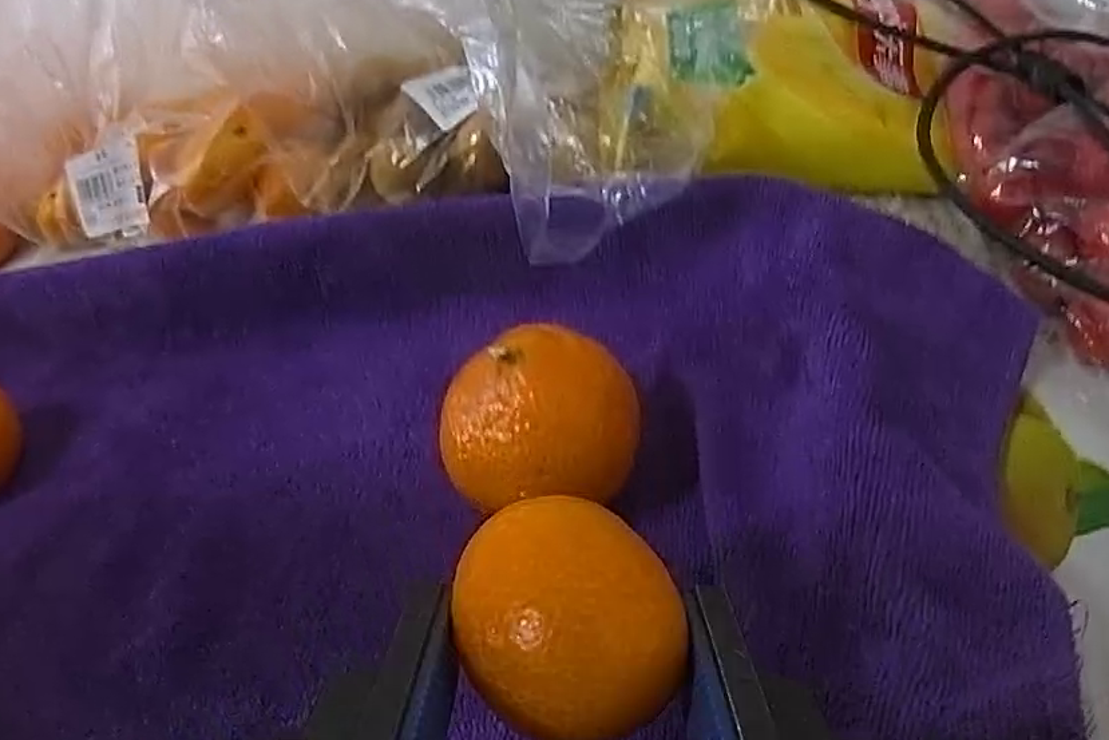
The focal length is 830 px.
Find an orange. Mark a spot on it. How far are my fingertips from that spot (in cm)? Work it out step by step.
Where the fingertips would meet: pixel (573, 626), depth: about 12.9 cm
Orange: pixel (570, 620), depth: about 10.0 cm
Forward = object depth - fingertip depth = 10.0 - 12.9 = -2.9 cm
Right of the fingertips: about -0.1 cm
Down from the fingertips: about -0.9 cm
Straight-line distance = sqrt(forward^2 + right^2 + down^2) = sqrt((-2.9)^2 + (-0.1)^2 + (-0.9)^2) = 3.0 cm
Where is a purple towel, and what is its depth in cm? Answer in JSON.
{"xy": [214, 529], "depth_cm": 19.4}
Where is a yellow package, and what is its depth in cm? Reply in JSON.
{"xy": [720, 82], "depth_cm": 23.3}
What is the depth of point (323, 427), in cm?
21.3
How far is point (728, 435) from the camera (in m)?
0.177
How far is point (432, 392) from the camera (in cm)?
21.5
